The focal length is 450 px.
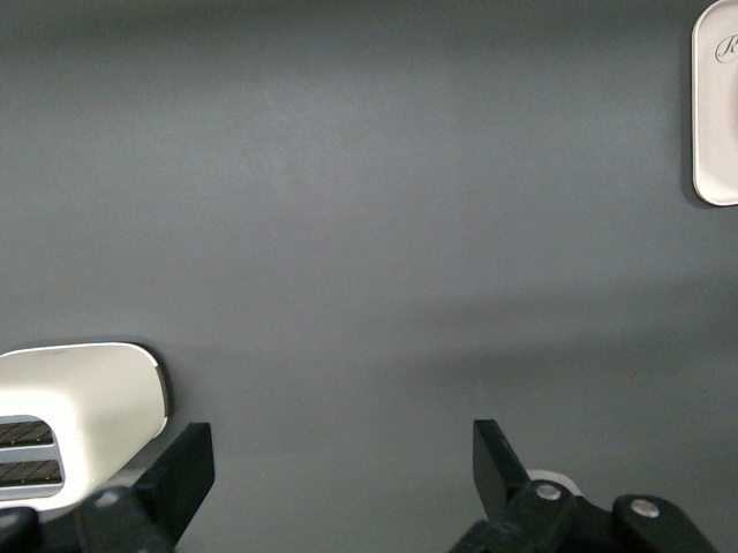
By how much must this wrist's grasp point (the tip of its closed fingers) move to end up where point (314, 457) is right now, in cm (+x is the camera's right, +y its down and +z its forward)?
(-6.7, 17.2, 42.5)

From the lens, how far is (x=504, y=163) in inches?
20.42

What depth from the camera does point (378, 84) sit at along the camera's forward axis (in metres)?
0.510

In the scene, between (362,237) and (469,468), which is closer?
(362,237)

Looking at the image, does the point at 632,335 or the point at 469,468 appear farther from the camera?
the point at 469,468

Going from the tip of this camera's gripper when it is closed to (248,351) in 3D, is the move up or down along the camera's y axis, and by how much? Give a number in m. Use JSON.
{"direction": "down", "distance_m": 0.028}

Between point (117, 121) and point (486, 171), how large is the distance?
442 mm

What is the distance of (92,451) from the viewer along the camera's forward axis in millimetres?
435

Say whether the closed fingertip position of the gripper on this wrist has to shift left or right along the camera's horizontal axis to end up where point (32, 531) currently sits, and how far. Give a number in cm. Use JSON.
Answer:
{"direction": "left", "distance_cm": 6.4}

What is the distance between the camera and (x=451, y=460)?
0.582 metres

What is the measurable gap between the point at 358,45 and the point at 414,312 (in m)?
0.318

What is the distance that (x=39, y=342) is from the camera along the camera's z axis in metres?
0.579

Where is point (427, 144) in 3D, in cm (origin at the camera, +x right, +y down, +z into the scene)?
(6.3, -15.9, 51.9)

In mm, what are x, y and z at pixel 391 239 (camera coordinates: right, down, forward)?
(23, -51, 538)

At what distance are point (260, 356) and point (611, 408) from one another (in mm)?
451

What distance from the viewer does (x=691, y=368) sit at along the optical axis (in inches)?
21.60

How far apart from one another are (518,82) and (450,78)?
0.077 metres

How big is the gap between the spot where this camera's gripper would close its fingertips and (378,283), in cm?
38.9

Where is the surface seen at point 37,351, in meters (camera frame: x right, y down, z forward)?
(-0.421, 0.089, 0.556)

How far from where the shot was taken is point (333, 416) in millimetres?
579

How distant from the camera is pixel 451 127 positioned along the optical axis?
0.515 m

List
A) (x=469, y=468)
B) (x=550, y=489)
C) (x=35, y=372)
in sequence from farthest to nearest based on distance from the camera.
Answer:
(x=469, y=468) > (x=35, y=372) > (x=550, y=489)

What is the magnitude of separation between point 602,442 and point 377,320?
330mm

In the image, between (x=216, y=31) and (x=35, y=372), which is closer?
(x=35, y=372)

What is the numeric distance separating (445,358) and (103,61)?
1.777 feet

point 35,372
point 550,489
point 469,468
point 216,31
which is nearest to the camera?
point 550,489

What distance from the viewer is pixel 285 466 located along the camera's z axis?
1.947 feet
